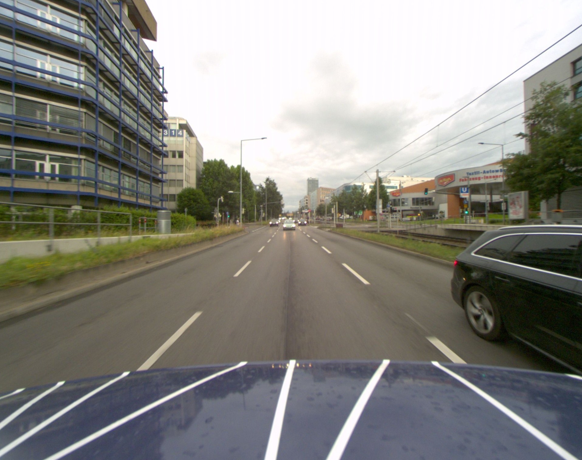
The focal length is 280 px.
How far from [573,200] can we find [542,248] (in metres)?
46.6

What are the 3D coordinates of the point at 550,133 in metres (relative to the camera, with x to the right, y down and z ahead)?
(27.02, -10.06, 28.50)

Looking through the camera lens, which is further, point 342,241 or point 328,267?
point 342,241

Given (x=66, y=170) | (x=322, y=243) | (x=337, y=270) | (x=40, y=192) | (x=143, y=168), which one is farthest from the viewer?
(x=143, y=168)

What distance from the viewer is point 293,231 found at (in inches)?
1331

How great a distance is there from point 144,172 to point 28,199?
1236 cm

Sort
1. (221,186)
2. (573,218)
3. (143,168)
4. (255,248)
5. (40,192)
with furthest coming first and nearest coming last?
(221,186), (573,218), (143,168), (40,192), (255,248)

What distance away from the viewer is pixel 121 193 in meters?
28.1

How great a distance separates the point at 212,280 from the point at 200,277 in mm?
774

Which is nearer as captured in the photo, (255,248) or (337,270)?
(337,270)

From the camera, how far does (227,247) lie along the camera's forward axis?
17.6m

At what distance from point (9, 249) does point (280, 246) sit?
11.7 metres

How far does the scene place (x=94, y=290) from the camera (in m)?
6.88

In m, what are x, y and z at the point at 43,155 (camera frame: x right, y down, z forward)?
(-18.64, -5.57, 20.76)

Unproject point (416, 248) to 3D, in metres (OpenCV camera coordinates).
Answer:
(5.66, 0.81, 12.53)

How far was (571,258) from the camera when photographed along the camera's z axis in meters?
3.33

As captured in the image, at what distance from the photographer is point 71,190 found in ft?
71.6

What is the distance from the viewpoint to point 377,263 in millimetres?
10058

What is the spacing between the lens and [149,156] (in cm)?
3419

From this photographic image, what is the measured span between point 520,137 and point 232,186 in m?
52.4

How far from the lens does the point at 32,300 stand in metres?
5.79

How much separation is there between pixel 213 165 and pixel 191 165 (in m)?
5.46

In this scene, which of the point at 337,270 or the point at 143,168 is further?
the point at 143,168
